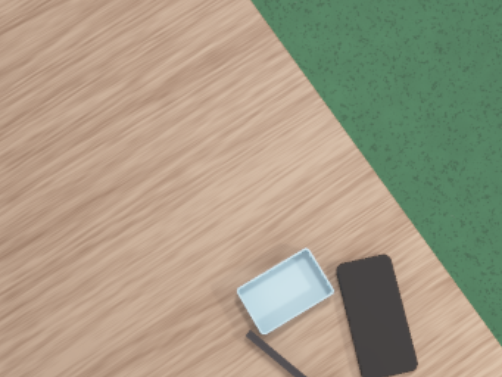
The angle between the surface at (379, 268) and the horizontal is 0°.
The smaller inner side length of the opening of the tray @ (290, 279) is 6.0 centimeters.
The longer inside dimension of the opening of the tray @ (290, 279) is 9.6 centimeters.
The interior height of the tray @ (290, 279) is 1.4 centimeters.
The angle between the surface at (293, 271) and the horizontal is 0°.
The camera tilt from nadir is 13°.
